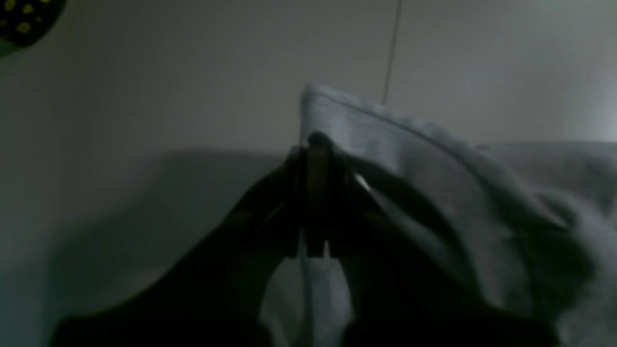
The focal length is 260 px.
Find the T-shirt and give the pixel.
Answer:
(385,140)

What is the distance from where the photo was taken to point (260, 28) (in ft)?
0.691

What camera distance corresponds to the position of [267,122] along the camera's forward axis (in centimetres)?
19.5

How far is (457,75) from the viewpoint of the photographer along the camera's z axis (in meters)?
0.177

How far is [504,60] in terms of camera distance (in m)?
0.173

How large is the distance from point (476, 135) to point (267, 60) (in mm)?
159

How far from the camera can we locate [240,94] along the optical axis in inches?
7.98

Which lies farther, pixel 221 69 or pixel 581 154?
pixel 221 69

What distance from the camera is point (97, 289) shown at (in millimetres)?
194

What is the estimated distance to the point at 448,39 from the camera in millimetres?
182

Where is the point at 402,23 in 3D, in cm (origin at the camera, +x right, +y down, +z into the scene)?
(6.5, -11.2, 19.0)

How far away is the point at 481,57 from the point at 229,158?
0.190 meters

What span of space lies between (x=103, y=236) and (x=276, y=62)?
19.0 centimetres

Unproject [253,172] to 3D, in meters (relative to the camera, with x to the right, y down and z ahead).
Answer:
(-0.043, -0.003, 0.190)

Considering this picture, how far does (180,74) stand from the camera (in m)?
0.215

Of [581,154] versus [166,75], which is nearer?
[581,154]

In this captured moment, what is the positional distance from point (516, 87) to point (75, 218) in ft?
1.109
